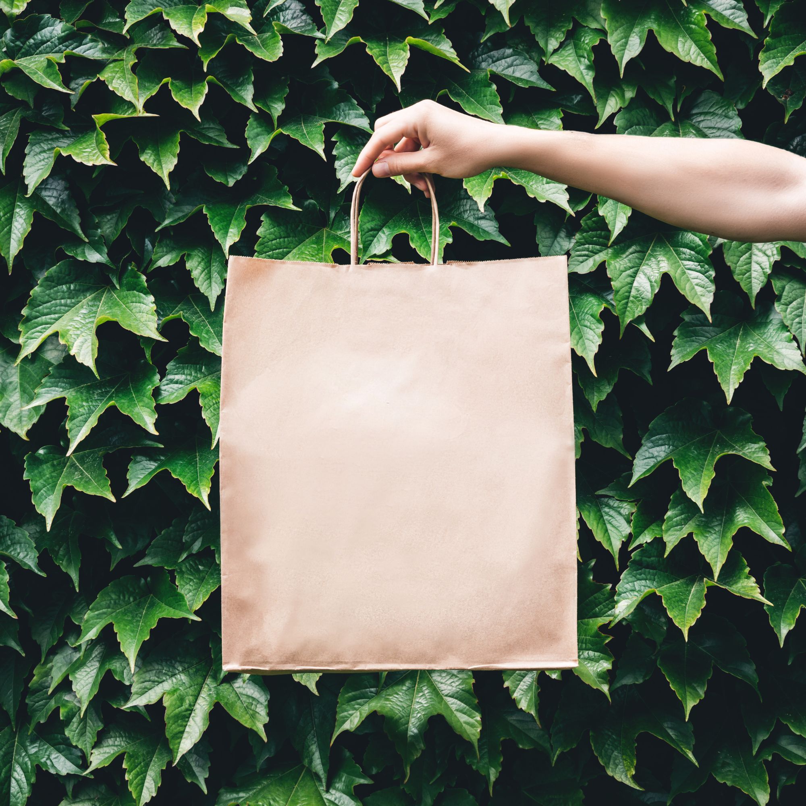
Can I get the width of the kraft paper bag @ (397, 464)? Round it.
It measures about 10 inches.
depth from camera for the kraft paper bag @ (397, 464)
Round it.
The camera is 29 inches from the kraft paper bag @ (397, 464).
